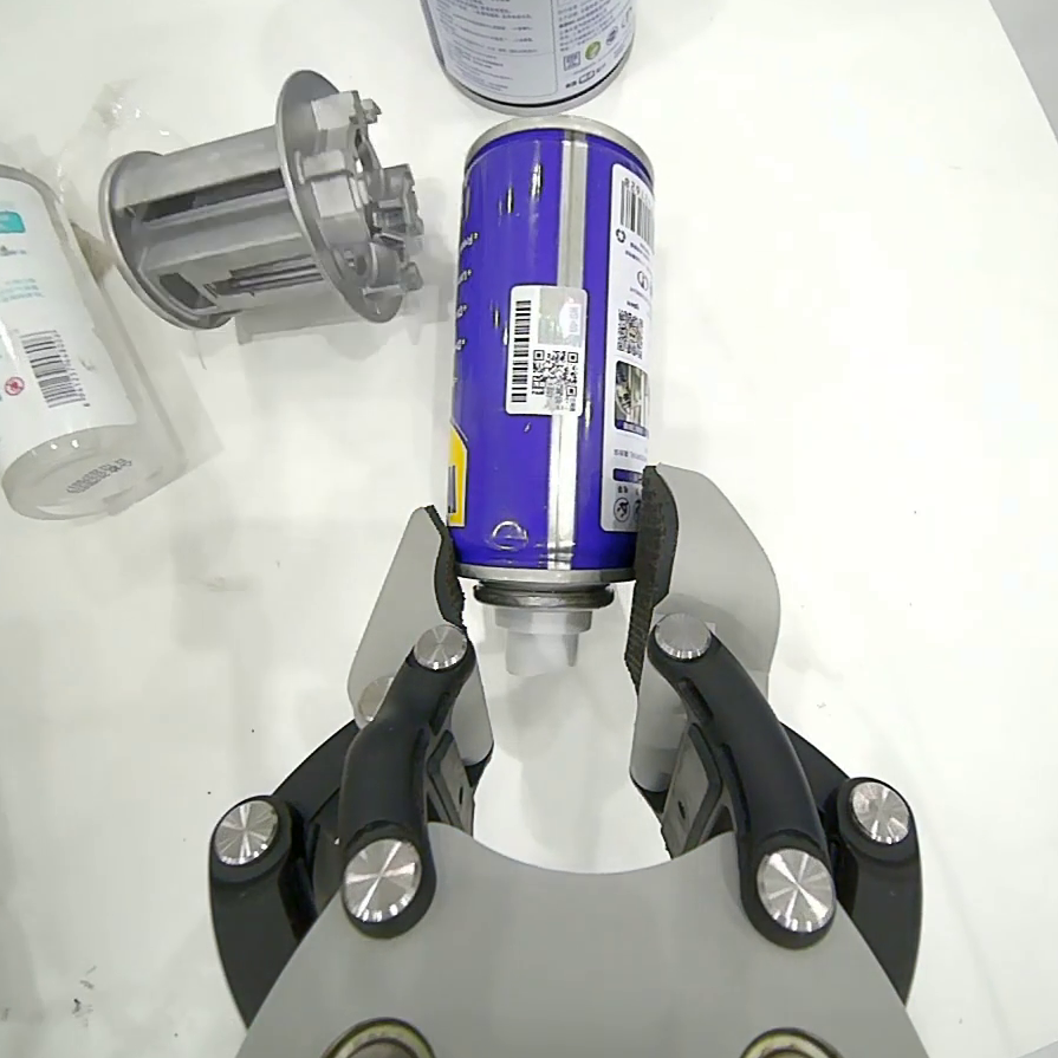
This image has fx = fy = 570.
What is the depth value of the small can at pixel (555,244), in millimetres? Reply in plain English. The distance from the camera to the small can at pixel (555,244) is 108 millimetres.
Set the gripper width for the small can at pixel (555,244): how wide is it, in millimetres? Reply in plain English. The estimated width of the small can at pixel (555,244) is 39 millimetres.
Could you tell me how long the small can at pixel (555,244) is in the real world, in millimetres? Reply in plain English. The estimated length of the small can at pixel (555,244) is 111 millimetres.
